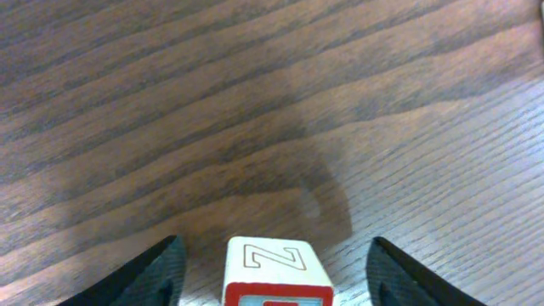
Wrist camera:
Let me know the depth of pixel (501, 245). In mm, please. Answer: 116
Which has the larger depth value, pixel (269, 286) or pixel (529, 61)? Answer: pixel (529, 61)
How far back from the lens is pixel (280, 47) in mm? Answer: 99
